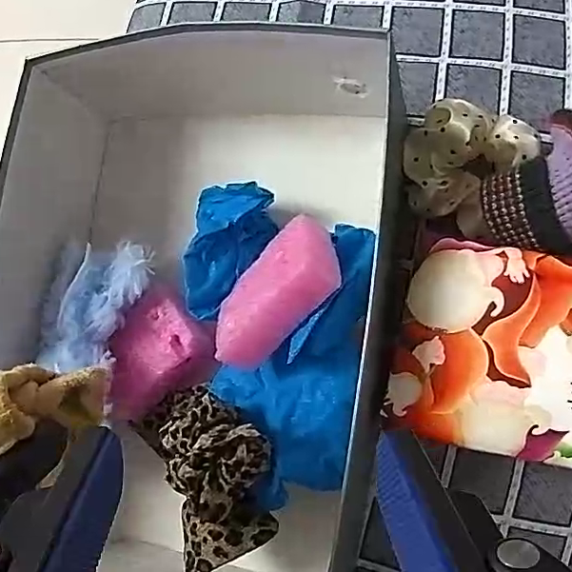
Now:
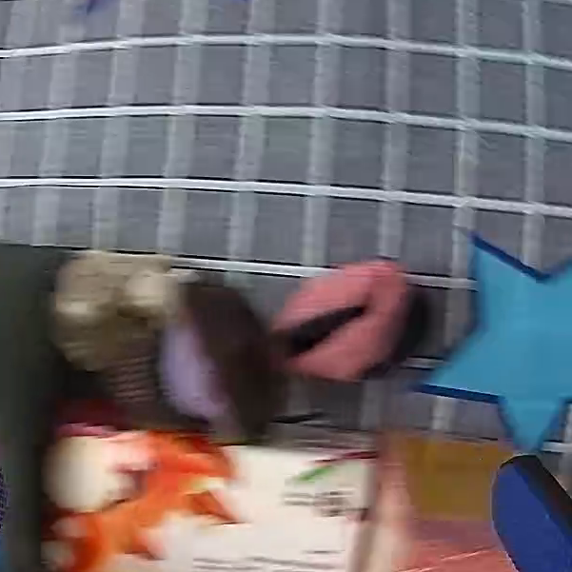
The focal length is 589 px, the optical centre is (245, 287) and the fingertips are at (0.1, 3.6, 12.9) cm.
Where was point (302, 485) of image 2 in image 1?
out of view
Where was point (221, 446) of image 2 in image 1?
out of view
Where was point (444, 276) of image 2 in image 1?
out of view
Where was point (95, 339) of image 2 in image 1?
[453, 179]
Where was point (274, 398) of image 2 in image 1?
out of view
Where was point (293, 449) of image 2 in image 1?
out of view
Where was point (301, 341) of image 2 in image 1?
out of view
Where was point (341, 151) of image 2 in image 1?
out of view
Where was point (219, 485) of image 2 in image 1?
out of view
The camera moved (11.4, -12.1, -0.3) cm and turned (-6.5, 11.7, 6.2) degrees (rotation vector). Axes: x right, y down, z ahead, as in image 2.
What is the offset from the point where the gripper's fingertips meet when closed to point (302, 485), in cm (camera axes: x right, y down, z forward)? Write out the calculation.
Same point in image 1: out of view, so can't triangulate
Depth by eye ~ 24.2 cm
Right of the camera ~ 2.4 cm
Down from the camera ~ 8.5 cm
From the fingertips = (right, down, depth) - fingertips = (2.4, 8.5, 24.2) - (0.1, 3.6, 12.9) = (2.3, 4.9, 11.3) cm
Would closing now pinch that exact spot? no
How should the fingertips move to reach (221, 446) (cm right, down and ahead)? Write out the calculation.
Same point in image 1: out of view, so can't triangulate
Depth by eye ~ 25.1 cm
Right of the camera ~ -1.0 cm
Down from the camera ~ 7.0 cm
From the fingertips = (right, down, depth) - fingertips = (-1.0, 7.0, 25.1) - (0.1, 3.6, 12.9) = (-1.1, 3.4, 12.2) cm
Would closing now pinch that exact spot? no
